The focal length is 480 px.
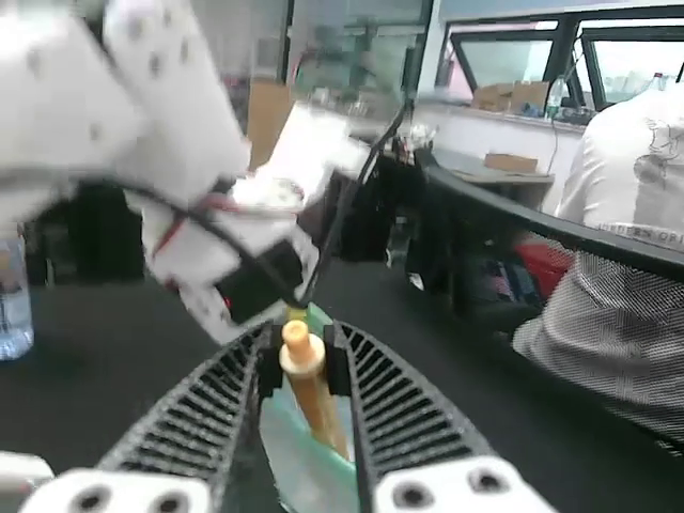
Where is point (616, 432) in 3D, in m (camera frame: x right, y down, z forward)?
(0.275, 0.179, 0.477)

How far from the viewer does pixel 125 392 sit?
16.82 inches

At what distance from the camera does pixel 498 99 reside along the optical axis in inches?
96.92

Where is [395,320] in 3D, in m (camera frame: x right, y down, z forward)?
(0.077, 0.090, 0.621)

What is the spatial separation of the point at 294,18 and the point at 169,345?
2511mm

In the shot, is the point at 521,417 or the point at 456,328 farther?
the point at 456,328

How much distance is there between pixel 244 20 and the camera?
2.460 m

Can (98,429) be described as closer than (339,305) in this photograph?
Yes

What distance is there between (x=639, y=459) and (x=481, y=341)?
203 mm

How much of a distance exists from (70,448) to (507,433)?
0.368 meters

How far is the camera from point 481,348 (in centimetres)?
58.7

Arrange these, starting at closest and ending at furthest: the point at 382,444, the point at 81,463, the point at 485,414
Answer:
the point at 382,444
the point at 81,463
the point at 485,414

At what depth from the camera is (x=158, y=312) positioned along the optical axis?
555 mm

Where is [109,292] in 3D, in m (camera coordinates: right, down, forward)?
(-0.268, 0.050, 0.578)

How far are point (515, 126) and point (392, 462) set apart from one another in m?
2.487

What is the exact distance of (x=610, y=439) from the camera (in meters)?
0.465

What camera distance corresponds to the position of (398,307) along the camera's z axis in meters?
0.654

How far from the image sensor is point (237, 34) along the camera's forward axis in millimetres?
2468

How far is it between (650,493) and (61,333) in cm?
56.0

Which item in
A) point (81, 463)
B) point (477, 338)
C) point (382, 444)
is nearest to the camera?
point (382, 444)

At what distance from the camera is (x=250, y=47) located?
99.00 inches

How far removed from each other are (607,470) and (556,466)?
48 mm

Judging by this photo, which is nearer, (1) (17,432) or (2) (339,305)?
(1) (17,432)
